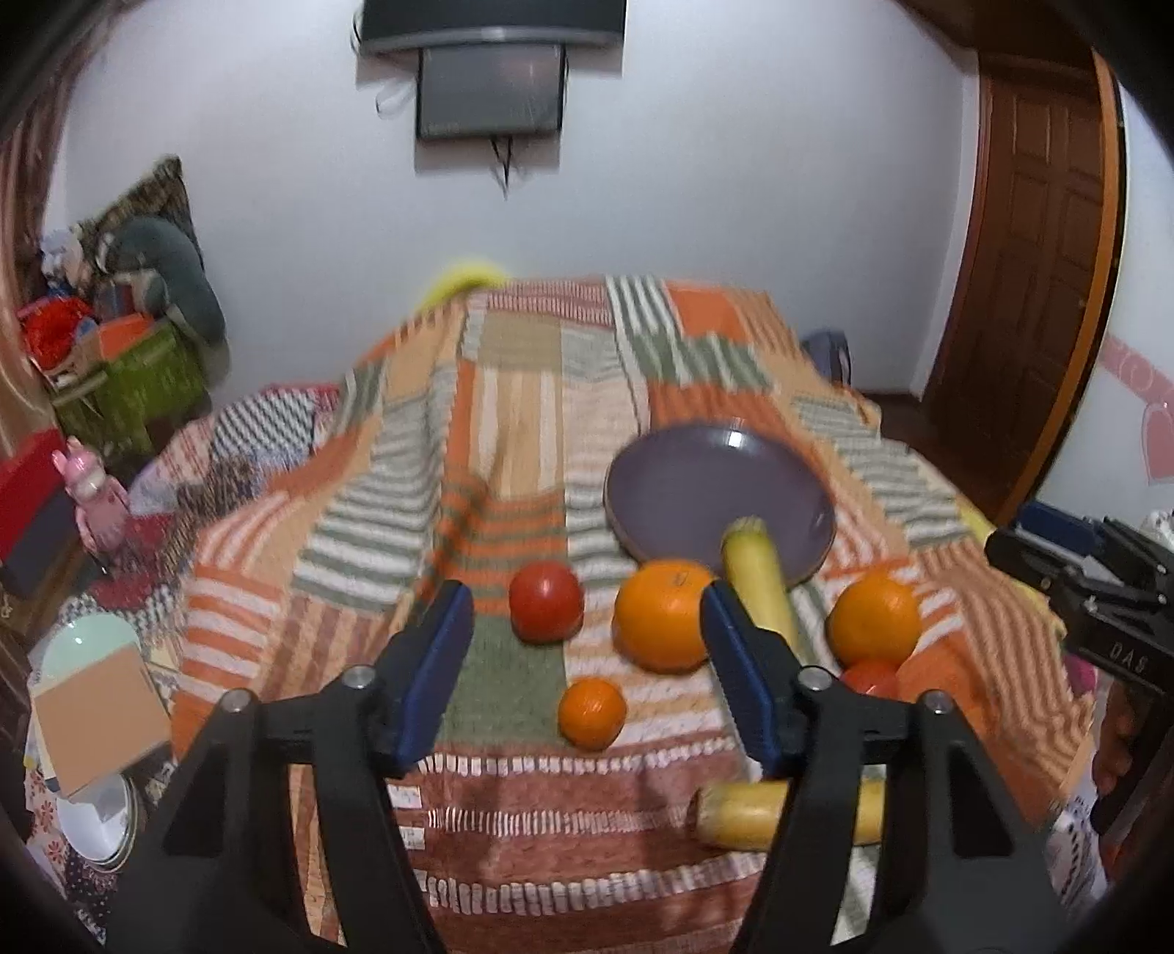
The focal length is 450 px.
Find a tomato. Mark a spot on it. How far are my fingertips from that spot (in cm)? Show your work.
Where the fingertips would meet: pixel (587, 591), depth ≈ 13.1 cm
Tomato: pixel (544, 591), depth ≈ 25.9 cm
Ahead = object depth - fingertip depth = 25.9 - 13.1 = 12.8 cm
Right of the fingertips ≈ -2.6 cm
Down from the fingertips ≈ 3.4 cm
Distance = √(ahead² + right² + down²) = √(12.8² + (-2.6)² + 3.4²) = 13.5 cm
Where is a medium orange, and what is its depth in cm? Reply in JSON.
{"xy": [658, 604], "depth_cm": 23.8}
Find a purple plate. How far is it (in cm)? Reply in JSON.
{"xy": [679, 485], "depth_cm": 38.0}
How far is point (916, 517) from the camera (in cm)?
34.9
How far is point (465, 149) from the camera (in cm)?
98.7
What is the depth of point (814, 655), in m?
0.247
